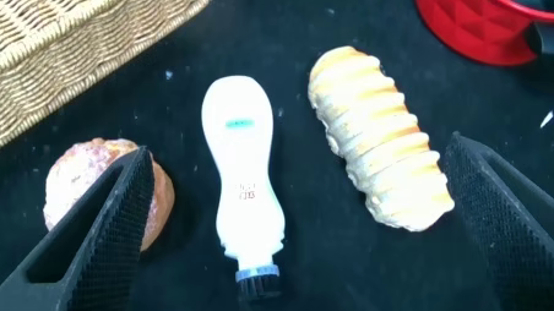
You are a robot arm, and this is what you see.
dist the point at (358,305) to the white brush bottle at (242,175):
4 in
point-to-point distance the round brown bun at (72,176)–the point at (362,229):
7 in
the round brown bun at (72,176) camera range:
8 in
camera depth of the point at (362,229):
11 in
